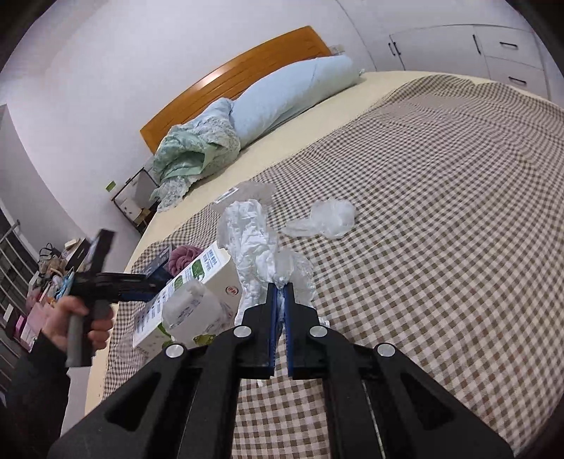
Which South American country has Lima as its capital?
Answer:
Peru
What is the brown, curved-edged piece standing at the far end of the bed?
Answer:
It is a wooden headboard.
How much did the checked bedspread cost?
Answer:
The photo doesn't show what the bedspread cost, so I can't tell.
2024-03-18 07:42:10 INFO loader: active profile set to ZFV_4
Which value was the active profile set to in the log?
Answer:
ZFV_4
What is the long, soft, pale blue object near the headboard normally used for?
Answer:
Resting your head on
Which is farther away in this picture, the wooden headboard near (232, 78) or the crumpled white wrapper near (250, 236)? Answer in JSON.
Answer:
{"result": "wooden headboard"}
